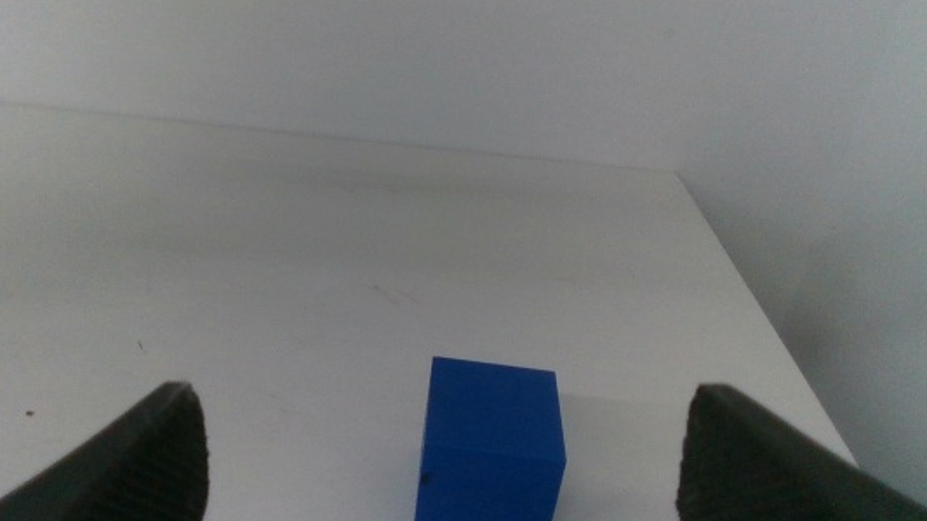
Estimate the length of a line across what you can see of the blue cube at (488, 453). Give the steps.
True size: about 4.7 cm
Endpoints: (423, 446), (565, 462)
Apparent size = sqrt((565 - 423)^2 + (462 - 446)^2) = 143 px
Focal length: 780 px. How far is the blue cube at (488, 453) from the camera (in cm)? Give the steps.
Distance from the camera = focal length * true size / apparent size = 780 * 4.7 / 143 = 25.6 cm
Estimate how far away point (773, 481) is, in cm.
9.2
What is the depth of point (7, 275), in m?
0.428
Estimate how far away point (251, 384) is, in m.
0.362
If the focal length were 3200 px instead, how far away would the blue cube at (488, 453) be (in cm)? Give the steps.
Distance from the camera = focal length * true size / apparent size = 3200 * 4.7 / 143 = 105.2 cm
